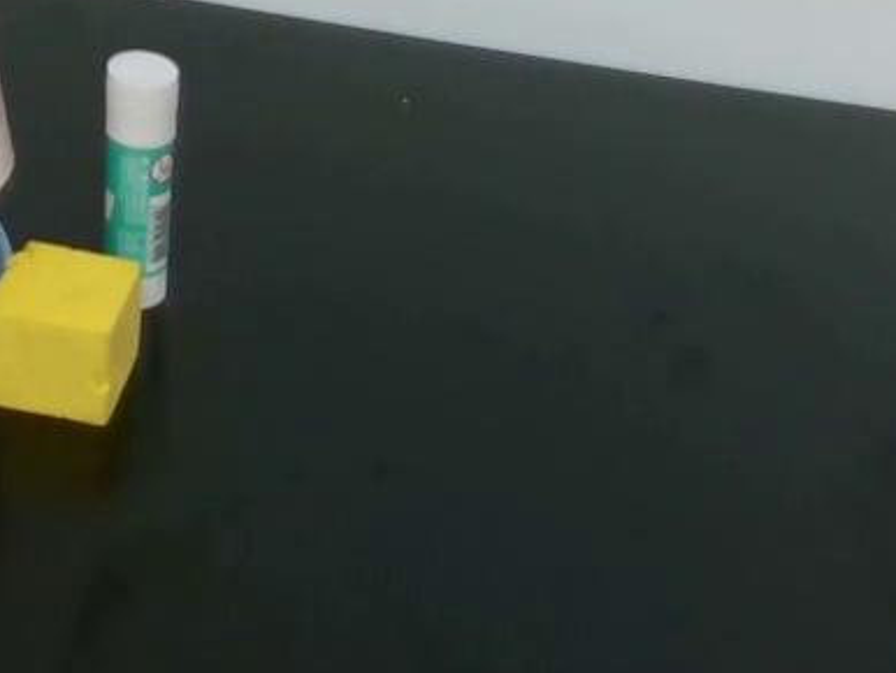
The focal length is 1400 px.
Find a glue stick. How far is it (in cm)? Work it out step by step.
Pixel: (142, 77)
Opposite edges: (108, 179), (173, 180)
Size in pixels = √((173 - 108)² + (180 - 179)²) = 65 px
Physical size ≈ 1.8 cm
Depth = focal length · physical size / size in pixels = 1400 · 1.8 / 65 = 38.8 cm
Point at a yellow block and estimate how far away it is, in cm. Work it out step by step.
Pixel: (63, 307)
Opposite edges: (46, 413), (76, 251)
Size in pixels = √((76 - 46)² + (413 - 251)²) = 165 px
Physical size ≈ 4.4 cm
Depth = focal length · physical size / size in pixels = 1400 · 4.4 / 165 = 37.3 cm
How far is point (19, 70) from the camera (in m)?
0.495
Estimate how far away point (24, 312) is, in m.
0.356
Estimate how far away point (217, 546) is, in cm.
35.2
